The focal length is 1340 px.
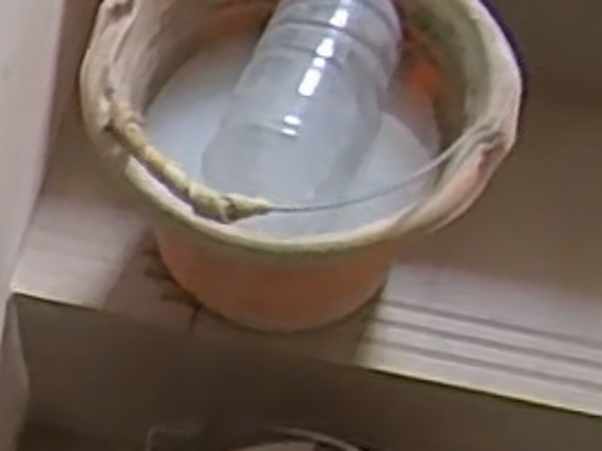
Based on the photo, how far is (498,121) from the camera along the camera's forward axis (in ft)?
2.44

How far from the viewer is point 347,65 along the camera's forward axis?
795 mm

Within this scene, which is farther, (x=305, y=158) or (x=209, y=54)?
(x=209, y=54)

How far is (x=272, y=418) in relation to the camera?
2.895ft

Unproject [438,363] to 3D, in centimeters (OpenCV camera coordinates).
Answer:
(8.8, 8.8, 87.0)

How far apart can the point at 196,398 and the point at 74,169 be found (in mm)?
176

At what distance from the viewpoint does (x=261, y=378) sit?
0.86 m

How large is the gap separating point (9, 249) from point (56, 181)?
0.244ft

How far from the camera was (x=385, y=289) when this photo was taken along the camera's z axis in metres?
0.89

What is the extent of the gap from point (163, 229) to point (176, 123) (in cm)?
10.2

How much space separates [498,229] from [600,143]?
0.10 meters

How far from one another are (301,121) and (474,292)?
20.3 cm

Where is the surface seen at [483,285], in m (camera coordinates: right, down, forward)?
(0.120, 0.040, 0.903)

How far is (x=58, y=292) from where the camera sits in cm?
85.7

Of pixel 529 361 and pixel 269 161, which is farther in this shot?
pixel 529 361

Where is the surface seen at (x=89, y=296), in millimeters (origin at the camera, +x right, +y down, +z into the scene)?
(-136, 46, 860)

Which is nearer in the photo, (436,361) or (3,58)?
(3,58)

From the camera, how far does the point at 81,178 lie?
89.5cm

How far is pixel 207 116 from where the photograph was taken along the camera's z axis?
0.78 meters

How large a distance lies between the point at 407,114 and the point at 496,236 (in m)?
0.12

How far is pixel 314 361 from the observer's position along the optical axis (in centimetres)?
86.5
